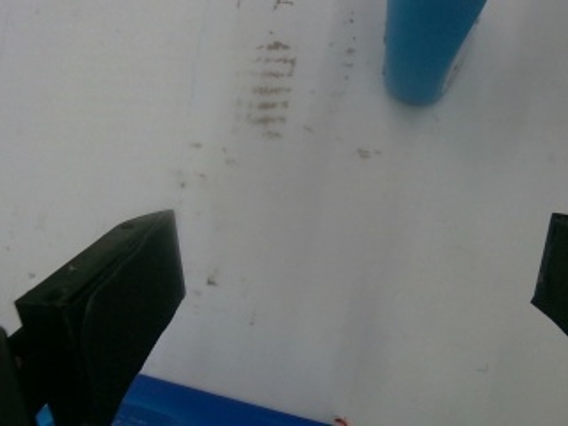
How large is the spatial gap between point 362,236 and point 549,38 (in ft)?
0.597

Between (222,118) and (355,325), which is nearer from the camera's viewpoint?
(355,325)

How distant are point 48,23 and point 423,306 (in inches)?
14.60

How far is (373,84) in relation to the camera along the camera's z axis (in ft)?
0.875

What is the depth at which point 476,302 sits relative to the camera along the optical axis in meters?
0.243

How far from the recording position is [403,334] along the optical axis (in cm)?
25.3

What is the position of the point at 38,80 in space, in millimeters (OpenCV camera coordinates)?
(-201, -109, 335)

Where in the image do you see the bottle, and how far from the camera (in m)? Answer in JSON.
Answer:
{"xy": [428, 50], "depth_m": 0.181}

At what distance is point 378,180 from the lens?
0.262m

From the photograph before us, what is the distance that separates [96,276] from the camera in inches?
2.62

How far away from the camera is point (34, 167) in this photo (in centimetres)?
33.2

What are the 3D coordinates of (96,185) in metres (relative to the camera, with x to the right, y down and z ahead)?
(-0.146, -0.022, 0.317)

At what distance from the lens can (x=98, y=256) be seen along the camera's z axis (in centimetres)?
7.3

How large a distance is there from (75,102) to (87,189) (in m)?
0.072

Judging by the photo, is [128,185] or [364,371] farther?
[128,185]

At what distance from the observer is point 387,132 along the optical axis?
0.861ft

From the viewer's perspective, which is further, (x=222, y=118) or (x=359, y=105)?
(x=222, y=118)

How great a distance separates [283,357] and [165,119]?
0.650 feet
